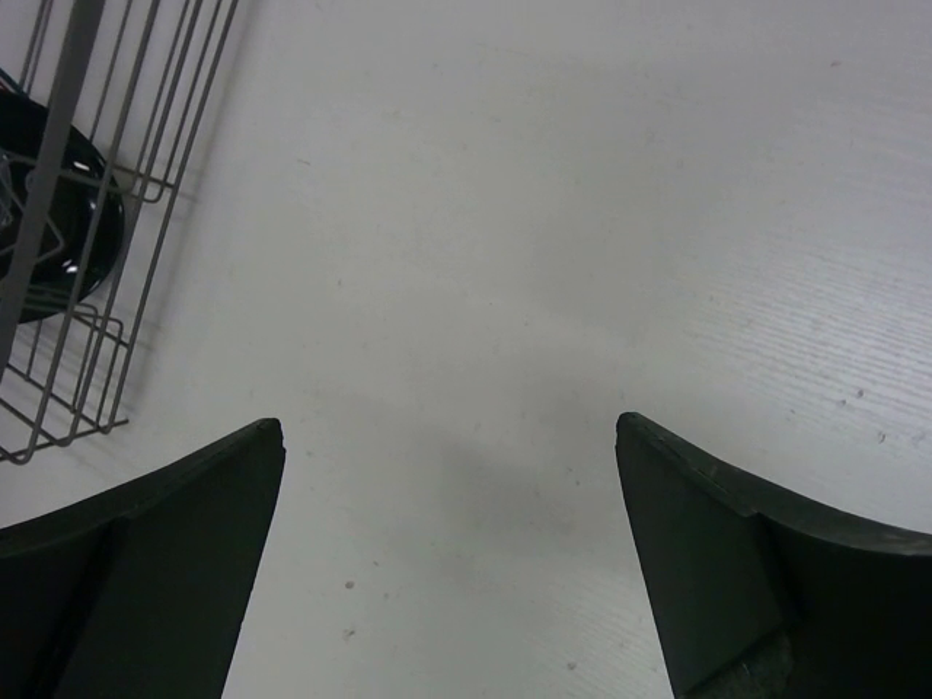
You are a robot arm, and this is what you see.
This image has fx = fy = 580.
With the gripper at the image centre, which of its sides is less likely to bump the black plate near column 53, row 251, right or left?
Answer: right
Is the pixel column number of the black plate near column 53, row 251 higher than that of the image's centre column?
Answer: no
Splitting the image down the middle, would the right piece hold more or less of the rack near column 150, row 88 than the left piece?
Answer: less
